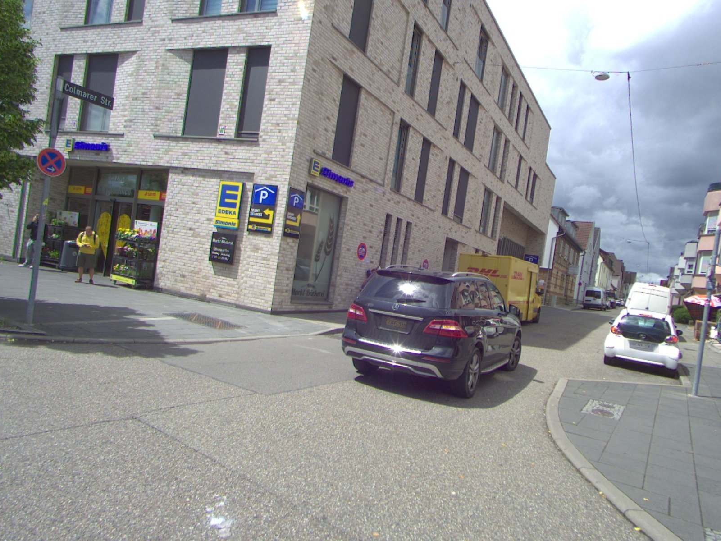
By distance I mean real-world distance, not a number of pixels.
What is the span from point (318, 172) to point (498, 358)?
7.37 metres

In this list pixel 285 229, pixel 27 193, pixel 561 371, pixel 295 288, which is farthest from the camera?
pixel 27 193

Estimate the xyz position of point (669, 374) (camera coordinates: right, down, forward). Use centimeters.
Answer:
(748, 243, 1027)

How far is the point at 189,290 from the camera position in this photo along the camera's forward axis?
13.1 meters

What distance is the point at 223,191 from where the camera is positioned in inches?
498

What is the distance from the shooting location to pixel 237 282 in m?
12.5

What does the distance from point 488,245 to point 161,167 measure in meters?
17.7

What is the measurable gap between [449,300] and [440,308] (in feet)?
0.59

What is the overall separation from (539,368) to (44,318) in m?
9.34

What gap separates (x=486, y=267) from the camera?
16562mm

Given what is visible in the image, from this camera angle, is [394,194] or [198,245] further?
[394,194]

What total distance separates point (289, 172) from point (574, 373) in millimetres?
8355

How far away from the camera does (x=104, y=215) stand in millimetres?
16112

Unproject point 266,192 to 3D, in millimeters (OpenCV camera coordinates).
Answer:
(-2502, -1991, 12099)

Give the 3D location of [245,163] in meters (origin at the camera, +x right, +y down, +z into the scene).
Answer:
(-3.12, -2.82, 12.47)

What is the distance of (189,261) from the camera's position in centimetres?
1317

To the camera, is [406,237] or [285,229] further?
[406,237]

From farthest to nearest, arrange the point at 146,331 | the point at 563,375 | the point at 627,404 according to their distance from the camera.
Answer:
the point at 563,375 → the point at 146,331 → the point at 627,404

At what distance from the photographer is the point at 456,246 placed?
22249 mm

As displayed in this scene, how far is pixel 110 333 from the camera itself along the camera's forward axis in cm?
744

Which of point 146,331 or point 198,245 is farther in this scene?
point 198,245

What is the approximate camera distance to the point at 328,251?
545 inches

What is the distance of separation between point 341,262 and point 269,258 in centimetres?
279
